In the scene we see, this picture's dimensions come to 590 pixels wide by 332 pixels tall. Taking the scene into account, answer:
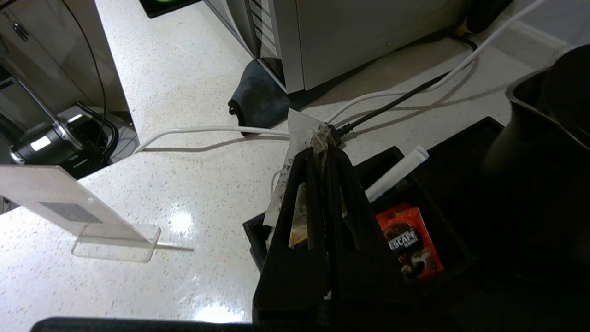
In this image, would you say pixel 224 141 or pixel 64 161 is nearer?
pixel 224 141

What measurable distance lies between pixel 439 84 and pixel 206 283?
0.388 m

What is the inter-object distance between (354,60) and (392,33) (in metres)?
0.063

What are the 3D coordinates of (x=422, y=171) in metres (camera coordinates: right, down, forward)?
(0.161, 0.001, 0.363)

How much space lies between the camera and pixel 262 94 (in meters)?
0.431

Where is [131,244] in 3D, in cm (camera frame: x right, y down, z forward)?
(-18.9, 8.5, 34.0)

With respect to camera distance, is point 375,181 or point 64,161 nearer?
point 375,181

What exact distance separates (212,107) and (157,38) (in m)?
0.261

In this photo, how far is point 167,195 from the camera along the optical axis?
379 mm

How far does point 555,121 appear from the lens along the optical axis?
0.168m

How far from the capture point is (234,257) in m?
0.326

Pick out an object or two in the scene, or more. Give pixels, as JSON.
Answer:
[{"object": "tea bag", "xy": [301, 127]}, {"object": "low black compartment box", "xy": [259, 231]}]

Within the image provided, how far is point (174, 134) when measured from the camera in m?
0.440

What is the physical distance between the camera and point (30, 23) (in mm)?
1057

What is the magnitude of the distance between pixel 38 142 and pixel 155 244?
0.962m

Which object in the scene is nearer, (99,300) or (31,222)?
(99,300)

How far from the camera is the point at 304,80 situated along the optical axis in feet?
1.368

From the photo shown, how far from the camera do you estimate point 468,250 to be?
24.5 centimetres
